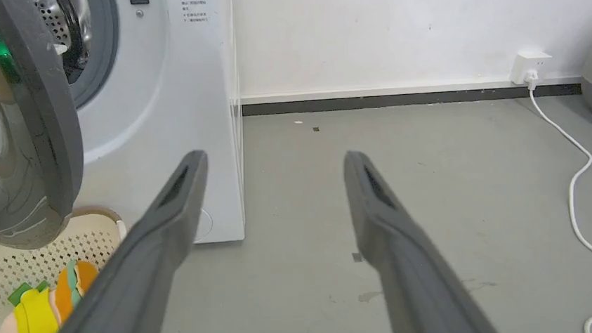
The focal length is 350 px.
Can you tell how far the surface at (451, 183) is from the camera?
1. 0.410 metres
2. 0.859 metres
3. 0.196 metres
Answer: 2. 0.859 metres
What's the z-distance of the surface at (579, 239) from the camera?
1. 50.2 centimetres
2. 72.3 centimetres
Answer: 2. 72.3 centimetres
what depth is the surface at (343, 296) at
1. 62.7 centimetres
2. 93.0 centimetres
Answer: 1. 62.7 centimetres
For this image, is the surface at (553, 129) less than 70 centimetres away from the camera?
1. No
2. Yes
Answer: 1. No
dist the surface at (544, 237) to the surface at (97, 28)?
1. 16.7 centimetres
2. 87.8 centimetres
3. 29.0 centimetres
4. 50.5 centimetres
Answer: 2. 87.8 centimetres
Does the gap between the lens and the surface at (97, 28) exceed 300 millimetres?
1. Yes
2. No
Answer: 1. Yes
